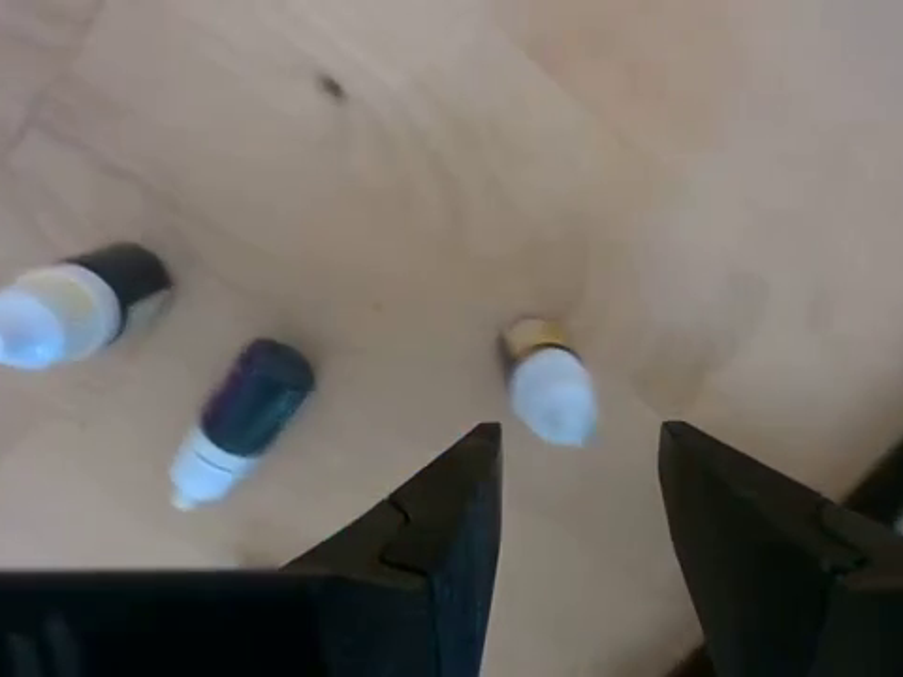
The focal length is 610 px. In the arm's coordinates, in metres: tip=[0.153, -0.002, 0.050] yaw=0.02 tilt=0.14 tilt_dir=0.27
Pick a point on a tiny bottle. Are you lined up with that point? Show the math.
Tiny bottle: pixel (72, 303)
Spot straight below the gripper: (544, 373)
Error right in the picture ≈ -0.097 m
Error up in the picture ≈ 0.021 m
Picture right, in the arm's axes = (cos(yaw), sin(yaw)) = (cos(0.02), sin(0.02)) = (1.000, 0.020)
Picture up, in the arm's axes = (-sin(yaw), cos(yaw)) = (-0.020, 1.000)
Move = error right × picture right + error up × picture up = -0.097 × (1.000, 0.020) + 0.021 × (-0.020, 1.000) = (-0.097, 0.019) m
New position = tip + move = (0.153, -0.002) + (-0.097, 0.019) = (0.056, 0.017) m
Length of the move = √((-0.097)² + 0.019²) = 0.099 m
Lined up (within 0.02 m)? 0.099 ≥ 0.02, so no
